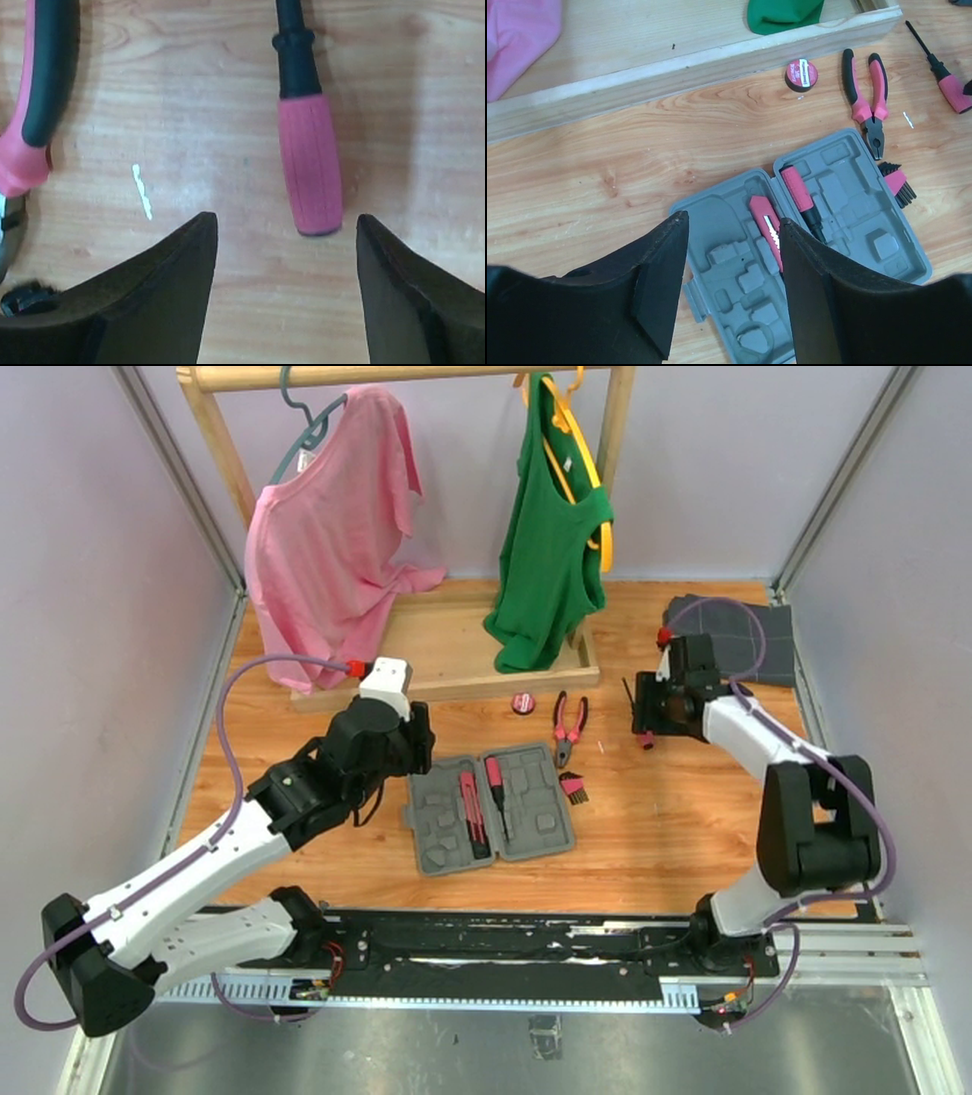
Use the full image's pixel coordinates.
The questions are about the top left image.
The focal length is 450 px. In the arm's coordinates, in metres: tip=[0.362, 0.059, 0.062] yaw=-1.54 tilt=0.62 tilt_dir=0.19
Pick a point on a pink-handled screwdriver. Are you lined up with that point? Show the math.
Pink-handled screwdriver: pixel (309, 157)
Where the gripper would land if it went straight down: (295, 199)
Offset right in the picture ≈ 0.006 m
Offset up in the picture ≈ 0.017 m
Picture right, in the arm's axes = (cos(yaw), sin(yaw)) = (cos(-1.54), sin(-1.54)) = (0.031, -1.000)
Picture up, in the arm's axes = (-sin(yaw), cos(yaw)) = (1.000, 0.031)
Move = offset right × picture right + offset up × picture up = 0.006 × (0.031, -1.000) + 0.017 × (1.000, 0.031) = (0.017, -0.005) m
New position = tip + move = (0.362, 0.059) + (0.017, -0.005) = (0.379, 0.054) m
Length of the move = √(0.017² + (-0.005)²) = 0.018 m
Lined up (within 0.02 m)? 0.018 < 0.02, so yes
